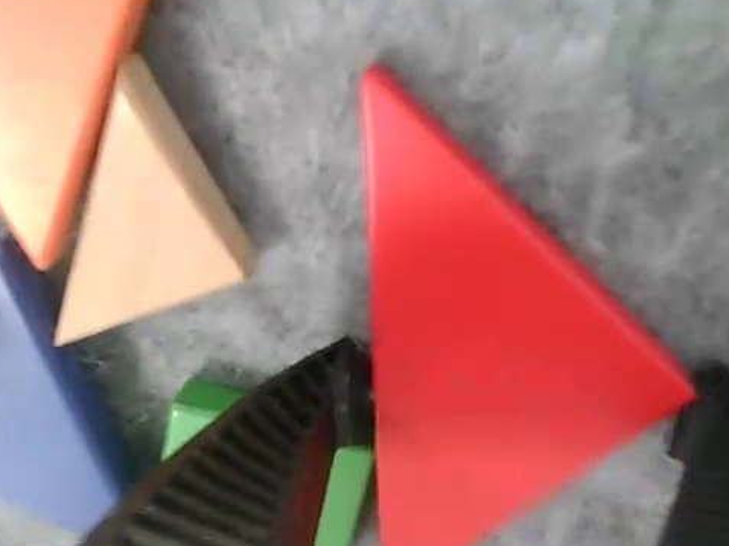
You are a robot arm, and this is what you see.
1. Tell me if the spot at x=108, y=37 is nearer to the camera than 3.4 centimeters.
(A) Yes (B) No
(B)
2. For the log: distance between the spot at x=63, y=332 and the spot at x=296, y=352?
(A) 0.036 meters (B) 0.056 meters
(A)
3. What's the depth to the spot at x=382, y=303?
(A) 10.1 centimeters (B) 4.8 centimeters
(A)
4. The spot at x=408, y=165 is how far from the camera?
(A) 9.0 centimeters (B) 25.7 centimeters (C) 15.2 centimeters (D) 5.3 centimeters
(A)
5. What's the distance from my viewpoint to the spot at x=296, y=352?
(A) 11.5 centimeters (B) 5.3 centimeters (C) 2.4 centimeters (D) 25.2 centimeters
(A)
